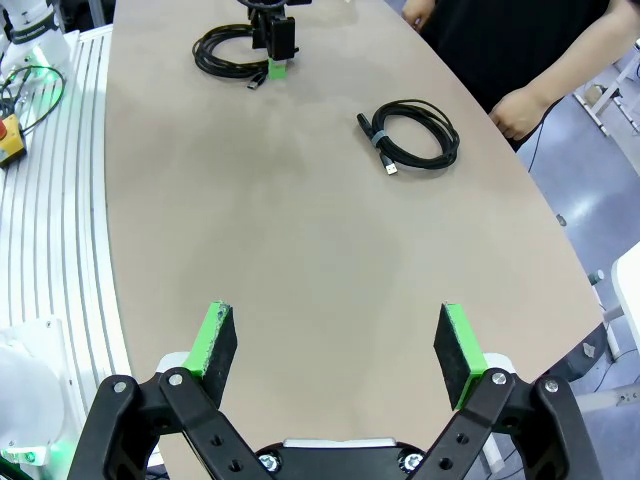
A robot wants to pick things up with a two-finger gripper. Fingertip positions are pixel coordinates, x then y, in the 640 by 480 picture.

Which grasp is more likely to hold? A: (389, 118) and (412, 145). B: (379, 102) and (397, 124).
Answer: B

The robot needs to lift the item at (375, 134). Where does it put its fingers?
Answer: [[367, 114], [389, 126]]

